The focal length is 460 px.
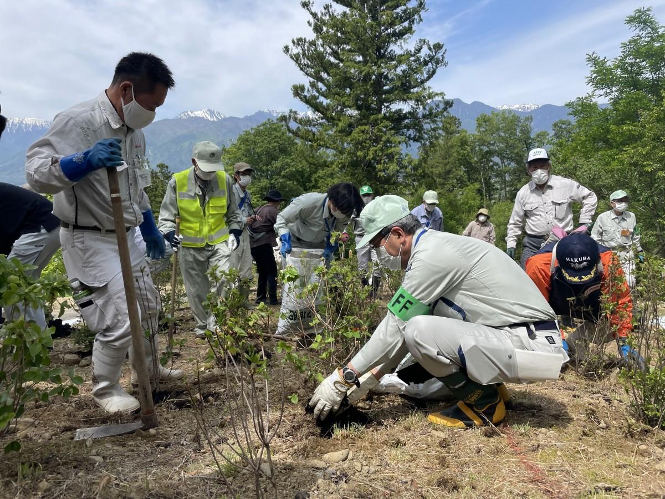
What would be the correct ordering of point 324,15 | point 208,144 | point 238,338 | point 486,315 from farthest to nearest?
point 324,15 → point 208,144 → point 486,315 → point 238,338

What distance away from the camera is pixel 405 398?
3094 mm

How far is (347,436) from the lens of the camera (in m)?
2.49

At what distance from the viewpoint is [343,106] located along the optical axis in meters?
22.4

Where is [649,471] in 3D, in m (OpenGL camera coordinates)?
(1.41, -0.98, -2.03)

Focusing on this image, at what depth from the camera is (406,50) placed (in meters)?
21.9

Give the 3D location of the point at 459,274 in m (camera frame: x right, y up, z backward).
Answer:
(0.69, -0.14, -2.50)

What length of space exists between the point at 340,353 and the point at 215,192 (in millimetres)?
2383

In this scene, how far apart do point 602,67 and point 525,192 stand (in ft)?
76.1

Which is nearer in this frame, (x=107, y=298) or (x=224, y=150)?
(x=107, y=298)

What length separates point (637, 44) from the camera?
22531mm

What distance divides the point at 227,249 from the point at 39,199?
1721mm

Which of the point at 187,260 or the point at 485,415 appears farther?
the point at 187,260

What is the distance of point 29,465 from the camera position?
6.88 feet

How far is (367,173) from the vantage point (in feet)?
72.9

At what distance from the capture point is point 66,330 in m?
5.34

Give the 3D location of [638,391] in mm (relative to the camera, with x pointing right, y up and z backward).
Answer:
(1824, -845, -2727)

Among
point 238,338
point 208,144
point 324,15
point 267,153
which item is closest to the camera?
point 238,338

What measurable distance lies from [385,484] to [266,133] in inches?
1562

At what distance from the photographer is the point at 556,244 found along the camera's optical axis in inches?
139

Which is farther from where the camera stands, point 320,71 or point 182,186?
point 320,71

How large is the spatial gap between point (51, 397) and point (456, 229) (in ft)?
96.1

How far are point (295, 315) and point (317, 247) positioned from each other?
0.92 metres
